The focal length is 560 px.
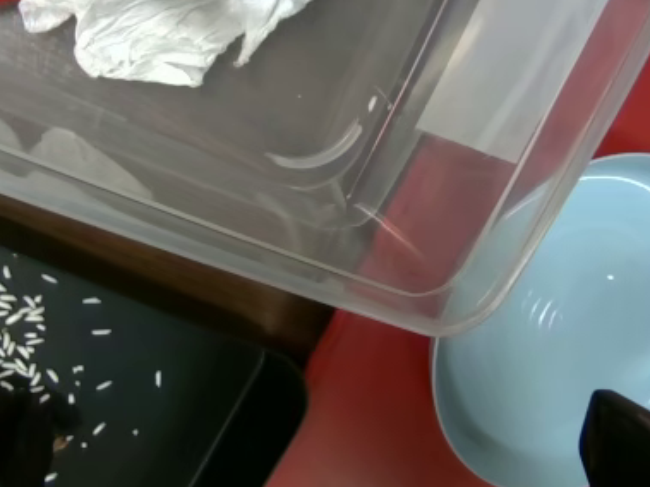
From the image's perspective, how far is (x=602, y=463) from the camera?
0.090m

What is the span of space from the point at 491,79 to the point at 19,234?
182 millimetres

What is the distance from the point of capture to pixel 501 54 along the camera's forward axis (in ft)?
0.611

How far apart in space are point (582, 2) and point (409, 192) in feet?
0.331

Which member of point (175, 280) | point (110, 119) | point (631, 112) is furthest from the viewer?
point (631, 112)

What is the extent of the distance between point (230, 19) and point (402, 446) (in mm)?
221

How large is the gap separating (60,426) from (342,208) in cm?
15.2

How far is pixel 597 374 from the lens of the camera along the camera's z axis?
1.025 ft

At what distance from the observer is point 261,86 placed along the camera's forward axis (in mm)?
216

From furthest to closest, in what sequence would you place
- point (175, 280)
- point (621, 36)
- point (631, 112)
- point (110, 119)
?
point (631, 112)
point (175, 280)
point (110, 119)
point (621, 36)

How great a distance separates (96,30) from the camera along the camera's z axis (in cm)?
18.6

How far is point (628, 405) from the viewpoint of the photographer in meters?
0.085

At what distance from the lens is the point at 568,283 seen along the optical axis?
28.9 cm

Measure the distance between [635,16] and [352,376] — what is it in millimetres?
190

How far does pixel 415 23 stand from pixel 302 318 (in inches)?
5.37

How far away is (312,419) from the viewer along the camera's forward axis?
271 mm

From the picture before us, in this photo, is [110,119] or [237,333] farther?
[237,333]

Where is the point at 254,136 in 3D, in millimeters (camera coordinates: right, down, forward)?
(-28, -43, 220)

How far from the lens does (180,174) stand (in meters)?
0.217

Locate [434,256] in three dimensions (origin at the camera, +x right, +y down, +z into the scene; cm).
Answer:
(3.2, 0.4, 16.5)

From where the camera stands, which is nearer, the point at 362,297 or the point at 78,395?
the point at 362,297

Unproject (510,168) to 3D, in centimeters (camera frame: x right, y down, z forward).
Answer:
(5.1, -2.1, 15.3)

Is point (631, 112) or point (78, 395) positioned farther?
point (631, 112)
